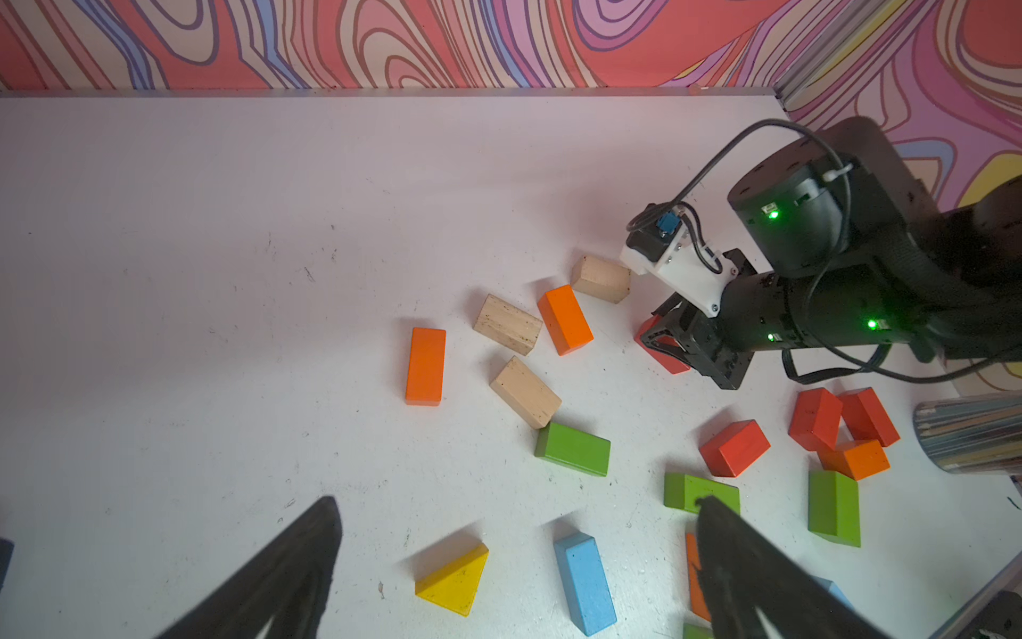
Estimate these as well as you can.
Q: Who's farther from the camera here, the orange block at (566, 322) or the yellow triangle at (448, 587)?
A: the orange block
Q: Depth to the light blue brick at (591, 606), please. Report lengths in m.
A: 0.278m
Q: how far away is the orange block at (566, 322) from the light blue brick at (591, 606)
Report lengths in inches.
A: 8.7in
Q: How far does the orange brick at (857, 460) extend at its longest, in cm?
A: 6.4cm
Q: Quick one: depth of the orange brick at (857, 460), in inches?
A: 15.2in
